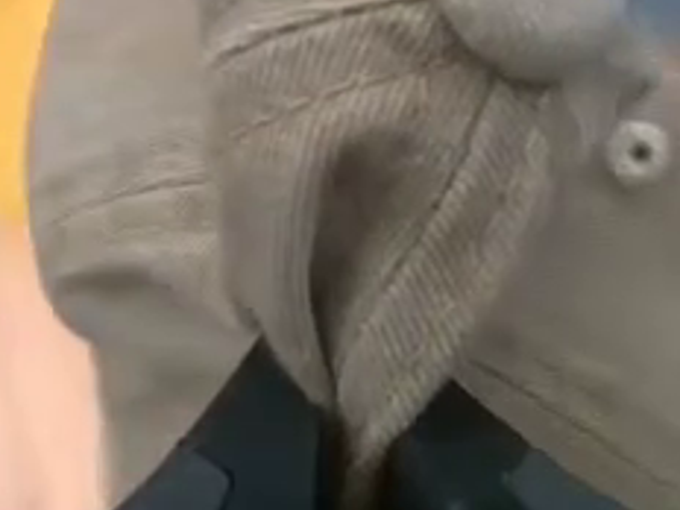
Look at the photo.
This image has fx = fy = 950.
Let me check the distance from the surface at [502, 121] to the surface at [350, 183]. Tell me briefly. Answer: The Euclidean distance from the surface at [502, 121] to the surface at [350, 183] measures 1.5 cm.
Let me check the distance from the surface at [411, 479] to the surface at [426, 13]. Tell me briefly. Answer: The Euclidean distance from the surface at [411, 479] to the surface at [426, 13] measures 4.2 cm.
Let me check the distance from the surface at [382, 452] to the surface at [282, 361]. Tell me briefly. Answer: The Euclidean distance from the surface at [382, 452] to the surface at [282, 361] measures 1.3 cm.
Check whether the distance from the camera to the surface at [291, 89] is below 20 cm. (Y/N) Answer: Y
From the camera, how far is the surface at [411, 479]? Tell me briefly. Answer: The surface at [411, 479] appears at a camera distance of 7.6 cm.
